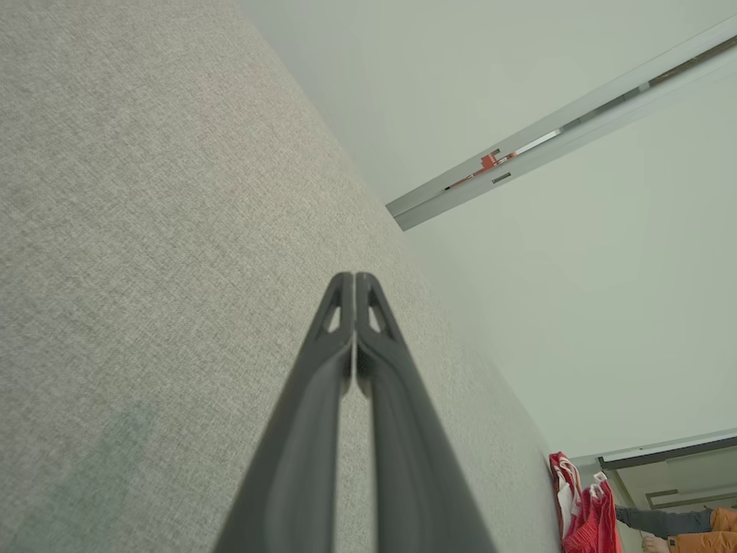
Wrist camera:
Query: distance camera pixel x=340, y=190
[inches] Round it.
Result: About 14 in
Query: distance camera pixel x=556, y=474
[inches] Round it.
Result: About 24 in
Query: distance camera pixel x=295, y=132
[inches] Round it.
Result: About 13 in
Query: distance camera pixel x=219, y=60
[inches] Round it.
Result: About 11 in
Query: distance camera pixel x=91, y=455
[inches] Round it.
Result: About 5 in
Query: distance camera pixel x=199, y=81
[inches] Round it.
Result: About 9 in
